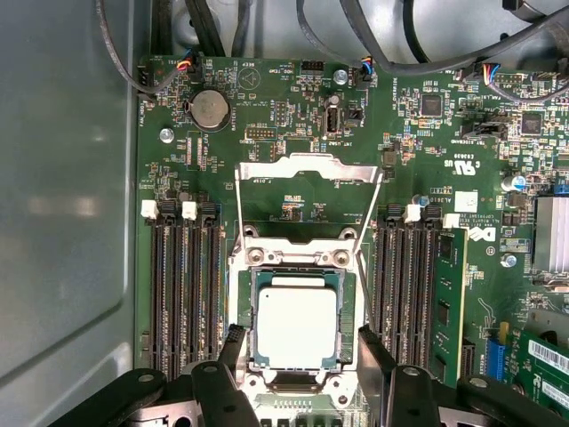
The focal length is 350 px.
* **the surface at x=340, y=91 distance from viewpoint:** 7.8 in
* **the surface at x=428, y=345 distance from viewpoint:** 7.8 in
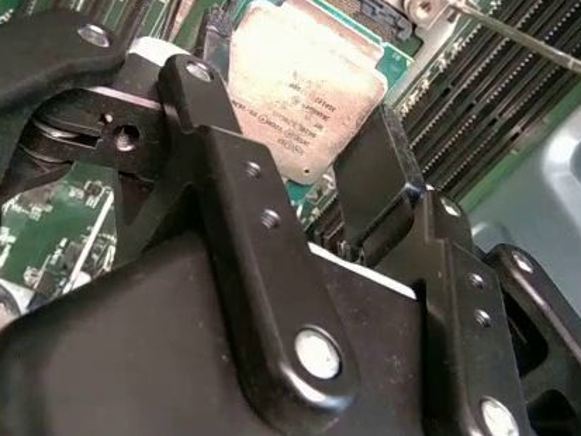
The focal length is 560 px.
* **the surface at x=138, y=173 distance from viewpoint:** 4.4 in
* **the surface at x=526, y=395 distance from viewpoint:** 4.5 in
